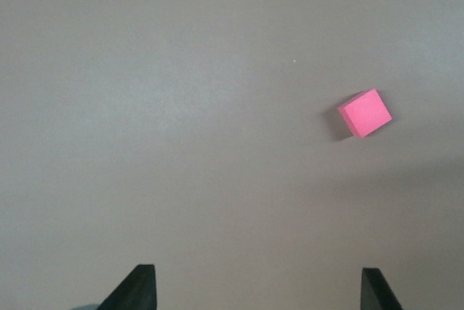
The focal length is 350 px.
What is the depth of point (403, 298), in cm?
67.7
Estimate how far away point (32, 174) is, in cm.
64.2
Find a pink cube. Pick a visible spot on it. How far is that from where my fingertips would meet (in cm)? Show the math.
Where the fingertips would meet: pixel (258, 287), depth ~ 16.4 cm
Pink cube: pixel (365, 114), depth ~ 57.2 cm
Forward = object depth - fingertip depth = 57.2 - 16.4 = 40.8 cm
Right of the fingertips ~ 14.8 cm
Down from the fingertips ~ -12.8 cm
Straight-line distance = sqrt(forward**2 + right**2 + down**2) = sqrt(40.8**2 + 14.8**2 + (-12.8)**2) = 45.2 cm
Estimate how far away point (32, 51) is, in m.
0.613
